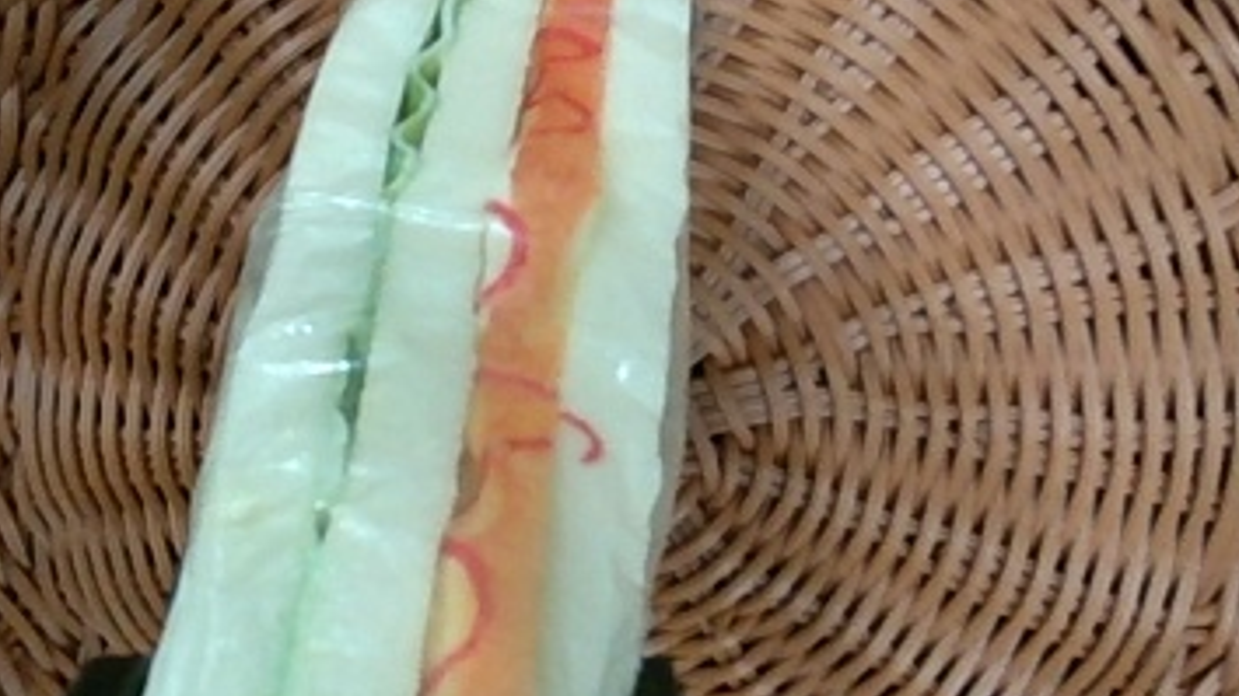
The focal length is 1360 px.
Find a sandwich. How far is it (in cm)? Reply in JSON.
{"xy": [432, 512], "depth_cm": 14.2}
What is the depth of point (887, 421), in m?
0.225
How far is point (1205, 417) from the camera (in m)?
0.215
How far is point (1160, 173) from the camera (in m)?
0.209
